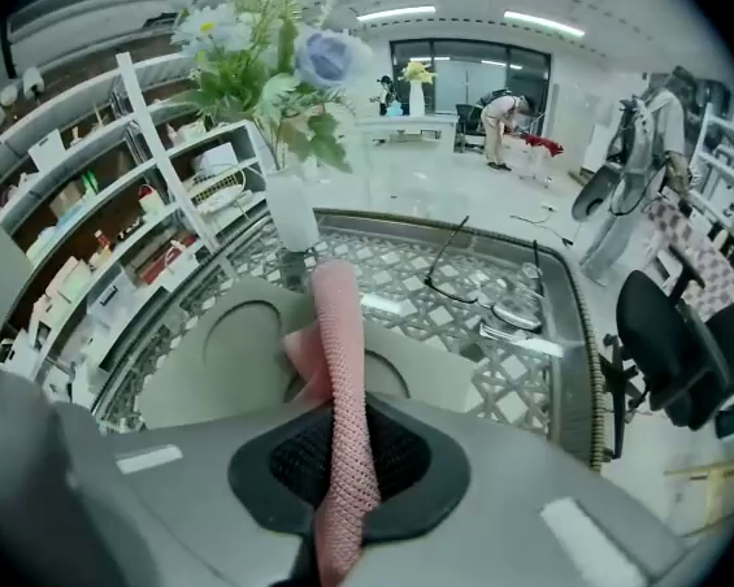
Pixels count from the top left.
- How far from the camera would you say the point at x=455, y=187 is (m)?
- 2.04 meters.
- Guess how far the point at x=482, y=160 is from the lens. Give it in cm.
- 285 centimeters.
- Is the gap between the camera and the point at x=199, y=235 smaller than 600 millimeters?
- Nope.
